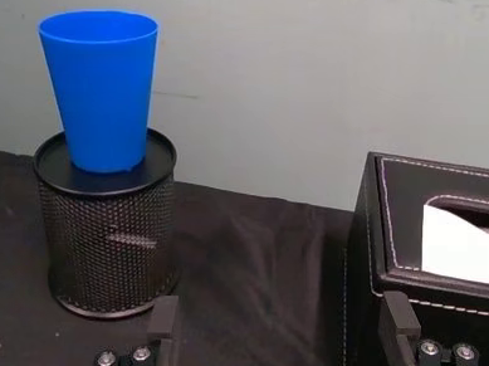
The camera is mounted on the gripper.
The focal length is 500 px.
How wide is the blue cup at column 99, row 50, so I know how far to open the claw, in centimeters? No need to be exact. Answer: 5
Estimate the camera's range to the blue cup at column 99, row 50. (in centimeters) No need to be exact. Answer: 24
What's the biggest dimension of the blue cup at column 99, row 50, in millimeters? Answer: 96
